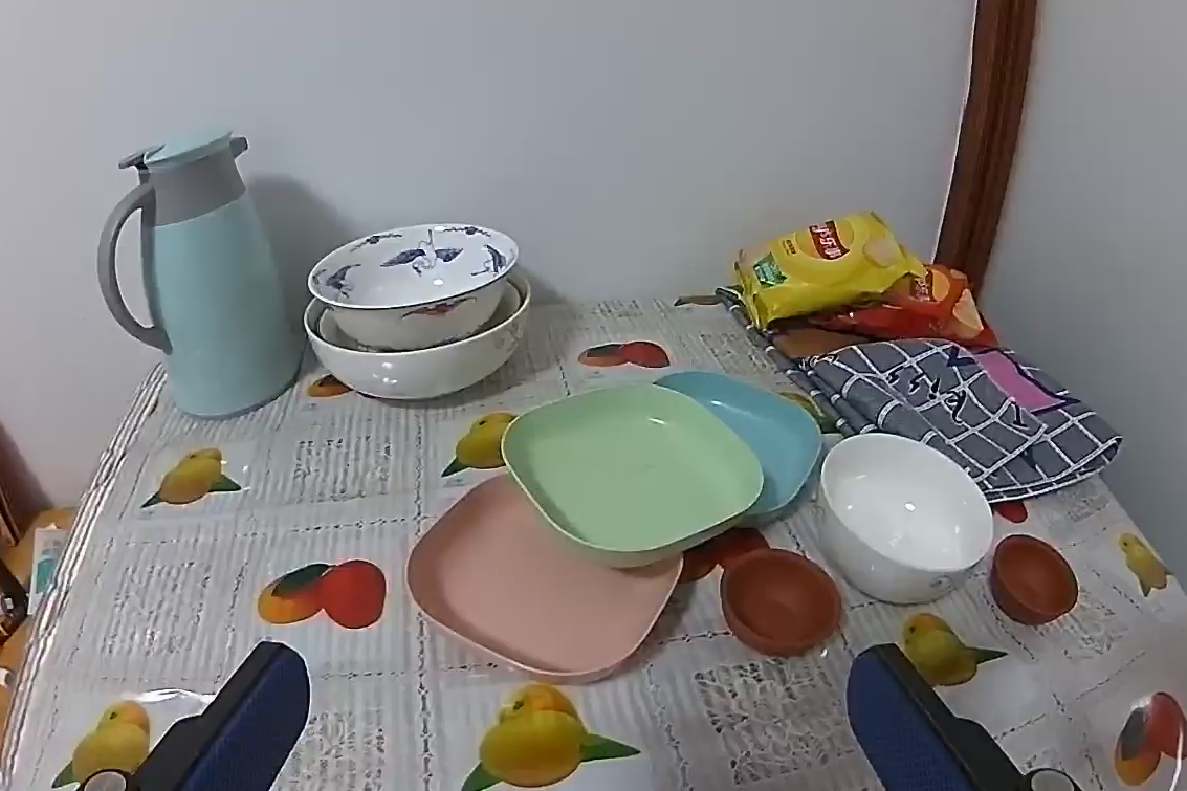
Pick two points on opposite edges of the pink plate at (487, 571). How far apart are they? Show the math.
Physical size ~ 14.0 cm
Edge pixels: (427, 532), (646, 635)
Apparent size = sqrt((646 - 427)**2 + (635 - 532)**2) = 242 px
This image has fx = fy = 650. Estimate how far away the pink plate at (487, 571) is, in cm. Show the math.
Depth = focal length * physical size / apparent size = 650 * 14.0 / 242 = 37.6 cm
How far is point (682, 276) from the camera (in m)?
0.69
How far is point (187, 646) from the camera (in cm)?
33.0
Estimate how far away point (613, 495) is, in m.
0.40
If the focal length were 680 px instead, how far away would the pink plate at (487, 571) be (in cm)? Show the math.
Depth = focal length * physical size / apparent size = 680 * 14.0 / 242 = 39.3 cm
